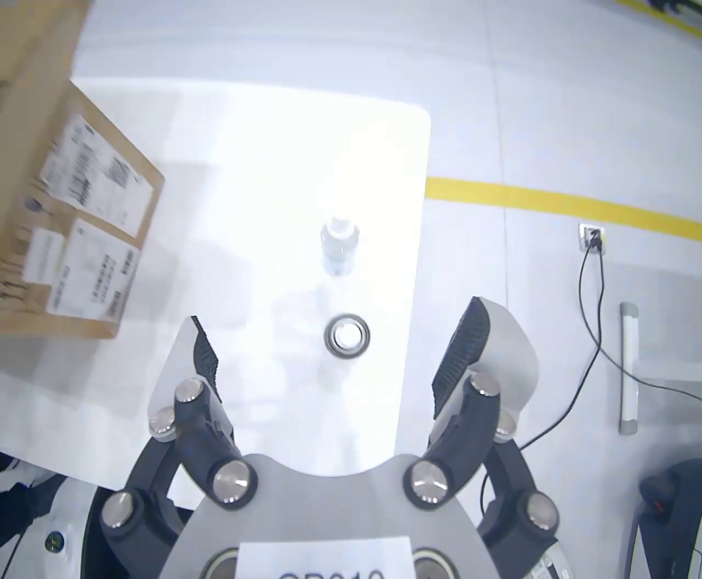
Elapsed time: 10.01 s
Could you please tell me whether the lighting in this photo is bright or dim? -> Bright, with some overexposure
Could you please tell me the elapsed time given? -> 10.01 s
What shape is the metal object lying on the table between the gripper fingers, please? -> It is round, like a ring.
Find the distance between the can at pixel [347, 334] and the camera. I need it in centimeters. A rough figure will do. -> about 33 centimetres
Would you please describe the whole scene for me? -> A two-fingered gripper is held open above a white table, seen from above. On the table are a small ring-shaped metal object, a small clear bottle-like item and a cardboard box with white labels. Around the table is a pale floor with a yellow line and some black cables.
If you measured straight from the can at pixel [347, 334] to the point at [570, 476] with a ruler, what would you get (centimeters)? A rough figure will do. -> about 108 centimetres
